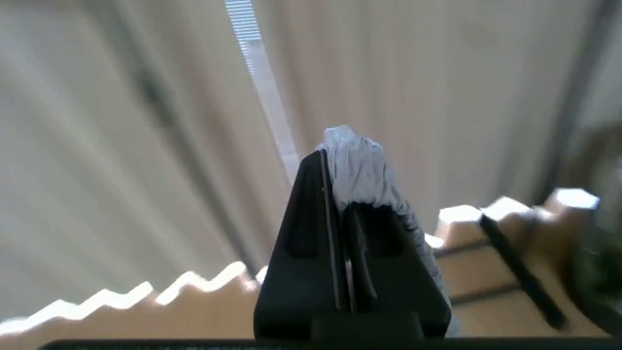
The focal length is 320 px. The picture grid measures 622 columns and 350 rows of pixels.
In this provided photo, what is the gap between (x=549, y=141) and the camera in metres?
0.909

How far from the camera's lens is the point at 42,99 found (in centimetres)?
68.9

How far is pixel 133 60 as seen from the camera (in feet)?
2.062

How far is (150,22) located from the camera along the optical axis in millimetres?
605

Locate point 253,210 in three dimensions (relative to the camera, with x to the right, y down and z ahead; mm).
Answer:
(-165, 114, 995)

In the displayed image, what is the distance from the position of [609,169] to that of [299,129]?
0.702 m

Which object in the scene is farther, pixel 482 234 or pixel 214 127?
pixel 482 234

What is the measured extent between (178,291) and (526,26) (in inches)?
53.01

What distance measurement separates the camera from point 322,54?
2.282 feet

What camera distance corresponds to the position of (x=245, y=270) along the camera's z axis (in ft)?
3.747

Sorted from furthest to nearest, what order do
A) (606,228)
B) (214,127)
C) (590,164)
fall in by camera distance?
1. (590,164)
2. (214,127)
3. (606,228)

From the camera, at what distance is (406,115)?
0.812m

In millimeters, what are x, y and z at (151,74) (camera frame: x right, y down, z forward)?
(-317, -203, 654)

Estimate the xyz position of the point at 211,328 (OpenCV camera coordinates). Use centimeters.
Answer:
(-32.2, 52.6, 108.0)

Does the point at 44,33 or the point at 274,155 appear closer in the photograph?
the point at 44,33

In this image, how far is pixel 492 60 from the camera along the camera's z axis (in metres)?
0.754

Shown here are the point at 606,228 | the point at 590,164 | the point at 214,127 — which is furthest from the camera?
the point at 590,164

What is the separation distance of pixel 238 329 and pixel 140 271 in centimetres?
39.3

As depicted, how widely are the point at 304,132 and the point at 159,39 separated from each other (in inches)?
14.57

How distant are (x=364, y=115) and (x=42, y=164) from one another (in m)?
0.802

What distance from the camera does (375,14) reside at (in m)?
0.646

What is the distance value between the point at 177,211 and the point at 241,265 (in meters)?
0.324

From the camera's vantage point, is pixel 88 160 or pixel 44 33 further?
pixel 88 160
